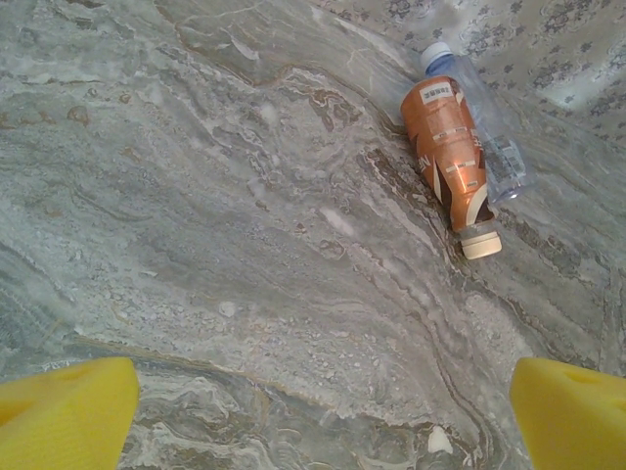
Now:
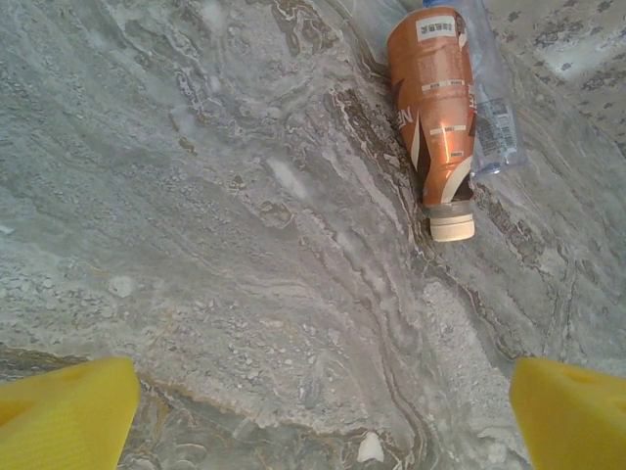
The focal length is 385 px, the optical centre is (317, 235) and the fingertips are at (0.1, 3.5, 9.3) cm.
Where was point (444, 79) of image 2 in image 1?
[450, 129]
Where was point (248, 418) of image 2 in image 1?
[330, 410]
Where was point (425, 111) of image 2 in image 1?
[439, 155]
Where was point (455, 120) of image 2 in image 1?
[465, 158]
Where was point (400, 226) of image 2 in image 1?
[436, 250]
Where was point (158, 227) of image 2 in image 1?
[248, 265]
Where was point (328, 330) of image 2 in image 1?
[386, 338]
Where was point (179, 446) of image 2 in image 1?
[280, 430]
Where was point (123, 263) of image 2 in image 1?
[227, 292]
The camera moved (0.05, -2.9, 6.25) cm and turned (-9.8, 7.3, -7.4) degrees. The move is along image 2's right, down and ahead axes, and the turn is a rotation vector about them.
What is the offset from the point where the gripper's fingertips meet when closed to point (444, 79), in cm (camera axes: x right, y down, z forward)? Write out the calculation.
Match in image 1: (450, 129)
Lens distortion: small
Corrected for the turn = (450, 129) rotated by (9.8, -7.3, 7.4) degrees = (420, 76)
Shift in x = 420 - 444 = -24 px
Pixels from centre = 420 - 317 = 103 px
Depth = (focal length · move right - pixels from centre · move ahead) / shift = (385 · 0.05 - 103 · 6.25) / (-24) = (19.25 - 643.75) / (-24) = -624.5 / (-24) = 26.0 cm
Right of the camera = (x - centre x) · depth / focal length = (444 - 317) · 26.0 / 385 = 8.6 cm
Down from the camera = (y - centre y) · depth / focal length = (79 - 235) · 26.0 / 385 = -10.5 cm
Offset = (right, down, depth) - fingertips = (8.6, -10.5, 26.0) - (0.1, 3.5, 9.3) = (8.5, -14.0, 16.7) cm
If I closed now, would that point be between the fingertips? no
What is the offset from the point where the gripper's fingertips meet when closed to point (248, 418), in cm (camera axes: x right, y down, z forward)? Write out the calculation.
Match in image 1: (330, 410)
Lens distortion: small
Corrected for the turn = (330, 410) rotated by (9.8, -7.3, 7.4) degrees = (264, 334)
Shift in y = 334 - 418 = -84 px
Pixels from centre = 334 - 235 = 99 px
Depth = (focal length · move down - pixels from centre · move ahead) / shift = (385 · (-2.9) - 99 · 6.25) / (-84) = (-1116.5 - 618.75) / (-84) = -1735.25 / (-84) = 20.7 cm
Right of the camera = (x - centre x) · depth / focal length = (248 - 317) · 20.7 / 385 = -3.7 cm
Down from the camera = (y - centre y) · depth / focal length = (418 - 235) · 20.7 / 385 = 9.8 cm
Offset = (right, down, depth) - fingertips = (-3.7, 9.8, 20.7) - (0.1, 3.5, 9.3) = (-3.8, 6.3, 11.4) cm
If I closed now, would that point be between the fingertips? no
